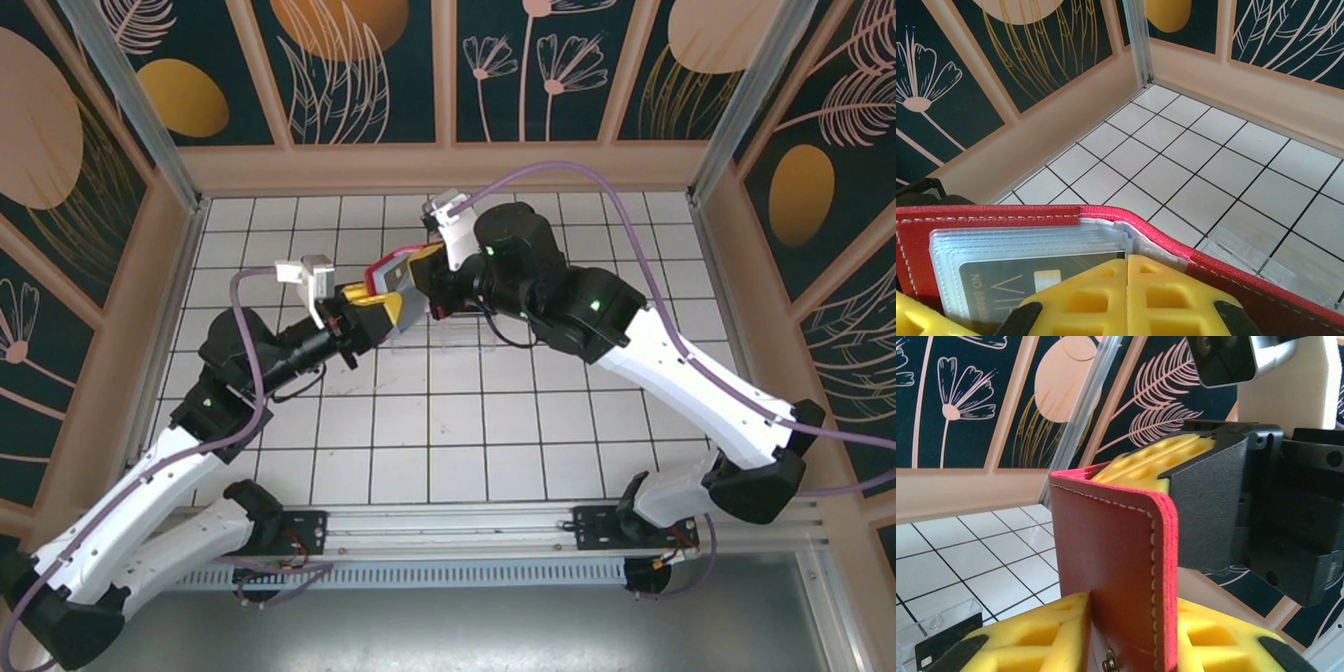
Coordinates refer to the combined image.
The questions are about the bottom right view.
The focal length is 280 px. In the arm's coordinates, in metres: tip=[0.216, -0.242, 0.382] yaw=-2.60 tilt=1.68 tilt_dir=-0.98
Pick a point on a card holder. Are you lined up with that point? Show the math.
Card holder: pixel (1106, 560)
Going straight down, the gripper lands at: (1105, 636)
Error right in the image ≈ -0.014 m
Error up in the image ≈ -0.007 m (measured parallel to the ground, though from here the point appears above the landing spot)
Image right, in the arm's axes = (cos(yaw), sin(yaw)) = (cos(-2.60), sin(-2.60)) = (-0.857, -0.516)
Image up, in the arm's axes = (-sin(yaw), cos(yaw)) = (0.516, -0.857)
Move = error right * image right + error up * image up = -0.014 * (-0.857, -0.516) + (-0.007) * (0.516, -0.857) = (0.008, 0.013) m
Goal = tip + move = (0.216, -0.242) + (0.008, 0.013) = (0.224, -0.229) m
Length of the move = sqrt(0.008^2 + 0.013^2) = 0.015 m
Lined up (within 0.02 m)? 0.015 < 0.02, so yes
